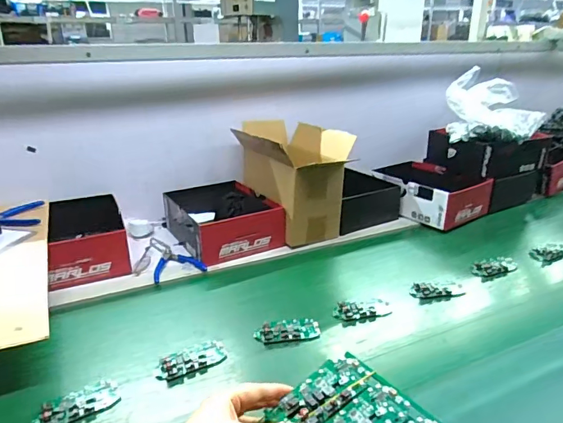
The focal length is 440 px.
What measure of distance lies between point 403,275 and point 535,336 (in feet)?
0.79

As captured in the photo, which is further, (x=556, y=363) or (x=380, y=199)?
(x=380, y=199)

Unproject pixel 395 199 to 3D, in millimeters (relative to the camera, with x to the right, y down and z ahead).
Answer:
(273, -27, 1057)

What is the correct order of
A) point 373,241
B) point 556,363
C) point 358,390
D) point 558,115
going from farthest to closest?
point 558,115 > point 373,241 > point 556,363 > point 358,390

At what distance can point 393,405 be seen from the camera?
1.311 feet

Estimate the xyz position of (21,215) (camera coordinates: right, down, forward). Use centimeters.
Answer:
(-49.1, 0.8, 83.8)

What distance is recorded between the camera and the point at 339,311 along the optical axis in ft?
2.35

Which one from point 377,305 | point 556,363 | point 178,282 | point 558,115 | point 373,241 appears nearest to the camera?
point 556,363

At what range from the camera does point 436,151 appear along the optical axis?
3.746 feet

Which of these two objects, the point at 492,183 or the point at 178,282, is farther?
the point at 492,183

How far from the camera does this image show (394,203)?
3.476 feet

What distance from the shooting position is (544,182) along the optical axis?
1.11 meters

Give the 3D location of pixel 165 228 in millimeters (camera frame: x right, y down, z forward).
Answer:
(-266, 38, 1014)

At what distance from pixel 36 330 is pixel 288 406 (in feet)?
1.16

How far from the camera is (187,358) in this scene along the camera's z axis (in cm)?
61.1

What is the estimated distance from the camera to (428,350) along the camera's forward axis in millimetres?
647

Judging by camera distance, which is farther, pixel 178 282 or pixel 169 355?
pixel 178 282

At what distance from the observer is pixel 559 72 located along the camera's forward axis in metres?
1.36

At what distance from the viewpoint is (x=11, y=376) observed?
0.65 m

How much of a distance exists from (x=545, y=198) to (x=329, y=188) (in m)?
0.63

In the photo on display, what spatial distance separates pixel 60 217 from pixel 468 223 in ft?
3.06

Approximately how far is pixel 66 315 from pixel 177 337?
0.677ft

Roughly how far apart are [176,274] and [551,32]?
1268 mm
